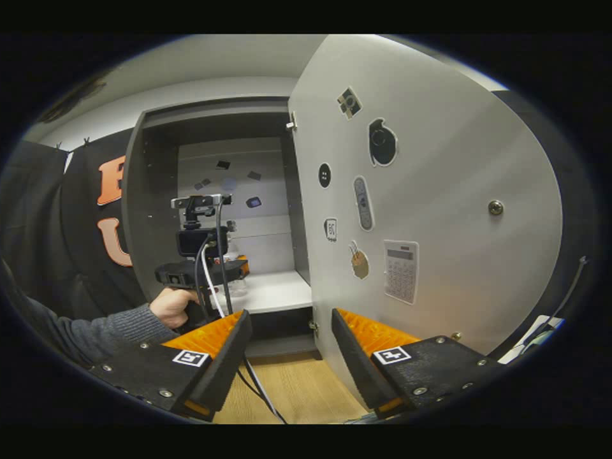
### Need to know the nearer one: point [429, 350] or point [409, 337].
point [429, 350]

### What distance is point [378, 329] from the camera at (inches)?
4.3 inches

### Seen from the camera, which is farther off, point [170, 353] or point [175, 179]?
point [175, 179]

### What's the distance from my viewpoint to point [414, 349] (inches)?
2.8 inches

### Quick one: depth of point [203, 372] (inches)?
2.3 inches

